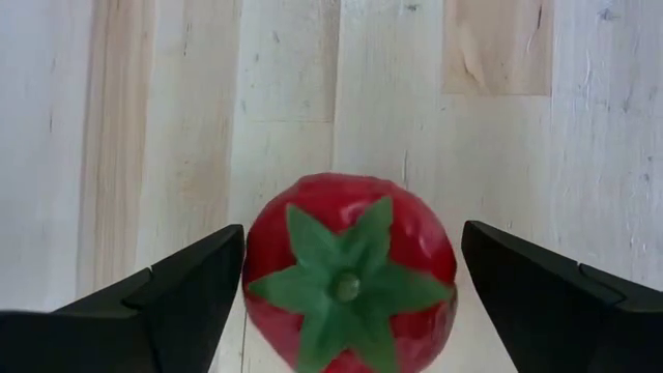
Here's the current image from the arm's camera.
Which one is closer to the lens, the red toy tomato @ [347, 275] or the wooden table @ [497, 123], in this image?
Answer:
The nearer one is the red toy tomato.
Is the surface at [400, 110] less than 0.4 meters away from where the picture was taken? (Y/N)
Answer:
Y
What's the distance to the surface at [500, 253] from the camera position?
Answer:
Approximately 0.087 meters.
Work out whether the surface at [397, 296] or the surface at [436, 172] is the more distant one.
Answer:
The surface at [436, 172] is further away.
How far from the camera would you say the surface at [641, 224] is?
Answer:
About 0.126 meters.
